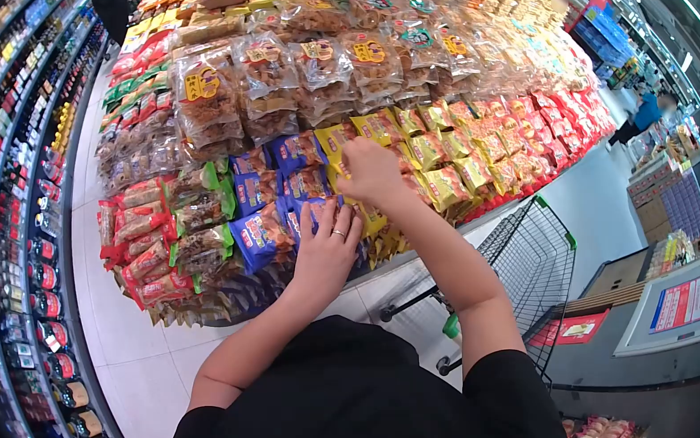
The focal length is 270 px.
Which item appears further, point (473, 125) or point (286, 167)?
point (473, 125)

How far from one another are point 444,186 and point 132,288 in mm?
607

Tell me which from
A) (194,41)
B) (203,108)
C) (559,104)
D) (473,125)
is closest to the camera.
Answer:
(203,108)

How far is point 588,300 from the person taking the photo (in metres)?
1.19

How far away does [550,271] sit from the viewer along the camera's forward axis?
1.07 metres

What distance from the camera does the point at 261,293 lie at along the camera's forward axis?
0.54 meters

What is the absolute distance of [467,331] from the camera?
350mm

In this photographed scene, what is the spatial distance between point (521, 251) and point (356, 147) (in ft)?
4.09

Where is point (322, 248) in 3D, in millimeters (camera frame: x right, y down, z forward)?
(-40, 41, 385)

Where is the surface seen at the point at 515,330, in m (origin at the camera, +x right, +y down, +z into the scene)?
(0.229, 0.162, 0.308)

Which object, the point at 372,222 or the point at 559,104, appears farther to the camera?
the point at 559,104

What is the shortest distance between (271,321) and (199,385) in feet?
0.53

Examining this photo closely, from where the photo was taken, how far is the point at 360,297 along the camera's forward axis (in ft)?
5.02

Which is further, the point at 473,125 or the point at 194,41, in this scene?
the point at 473,125

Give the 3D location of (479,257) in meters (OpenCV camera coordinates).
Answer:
(0.187, 0.059, 0.363)

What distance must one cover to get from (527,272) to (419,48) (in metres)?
1.27

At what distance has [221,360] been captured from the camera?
0.34 metres

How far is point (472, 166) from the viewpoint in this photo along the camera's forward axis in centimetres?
51.5

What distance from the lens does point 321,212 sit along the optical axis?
0.43 meters

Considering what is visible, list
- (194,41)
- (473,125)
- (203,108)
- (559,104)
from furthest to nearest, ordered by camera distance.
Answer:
1. (559,104)
2. (473,125)
3. (194,41)
4. (203,108)

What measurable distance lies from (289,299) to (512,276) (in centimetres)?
127.3

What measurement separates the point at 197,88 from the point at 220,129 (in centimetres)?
9.1

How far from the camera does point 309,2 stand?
0.42 metres
